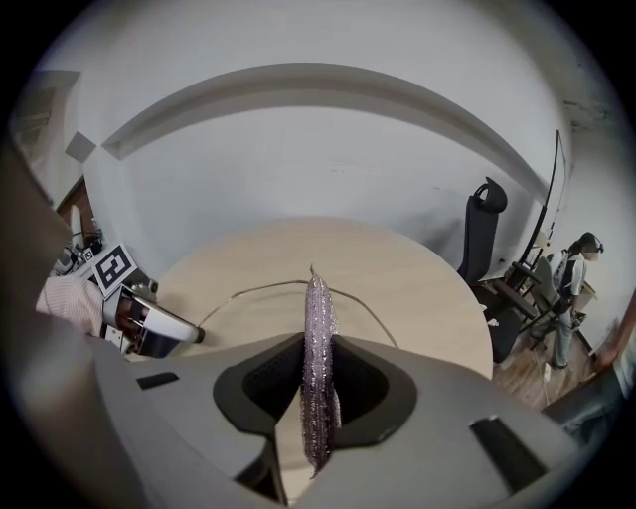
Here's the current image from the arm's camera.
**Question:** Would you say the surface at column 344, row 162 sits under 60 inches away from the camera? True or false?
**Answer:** True

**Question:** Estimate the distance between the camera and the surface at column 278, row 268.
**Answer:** 16.6 inches

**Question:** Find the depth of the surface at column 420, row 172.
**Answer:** 29.3 inches

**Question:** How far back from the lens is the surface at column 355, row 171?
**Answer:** 29.1 inches

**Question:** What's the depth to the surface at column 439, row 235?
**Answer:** 38.5 inches

